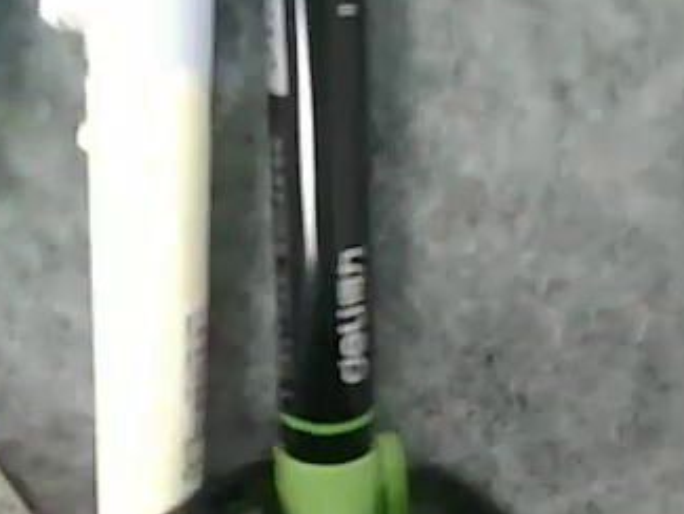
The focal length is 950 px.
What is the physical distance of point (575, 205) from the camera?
0.110m

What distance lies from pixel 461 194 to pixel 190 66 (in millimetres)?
33

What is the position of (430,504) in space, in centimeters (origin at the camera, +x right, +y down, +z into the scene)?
(1.1, 3.0, 11.2)

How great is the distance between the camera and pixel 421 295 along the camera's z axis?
0.371ft

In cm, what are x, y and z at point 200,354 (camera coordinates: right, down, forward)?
(-1.6, 1.1, 11.0)

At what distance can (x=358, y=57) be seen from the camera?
0.098 meters

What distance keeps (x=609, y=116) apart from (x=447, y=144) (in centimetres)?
1.8

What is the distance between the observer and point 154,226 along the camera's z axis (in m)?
0.102

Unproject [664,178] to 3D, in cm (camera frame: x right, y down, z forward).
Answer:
(3.7, -0.9, 10.9)

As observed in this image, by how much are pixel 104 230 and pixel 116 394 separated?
0.063 feet

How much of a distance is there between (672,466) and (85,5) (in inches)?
3.46

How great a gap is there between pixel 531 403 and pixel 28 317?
0.062 m

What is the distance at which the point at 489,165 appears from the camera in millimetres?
109

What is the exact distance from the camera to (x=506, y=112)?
0.352 ft

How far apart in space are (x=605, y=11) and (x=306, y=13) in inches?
1.31

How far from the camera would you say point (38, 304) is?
0.113 m

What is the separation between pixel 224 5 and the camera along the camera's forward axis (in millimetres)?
106

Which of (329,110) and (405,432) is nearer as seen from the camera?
(329,110)

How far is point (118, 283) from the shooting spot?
10.4cm
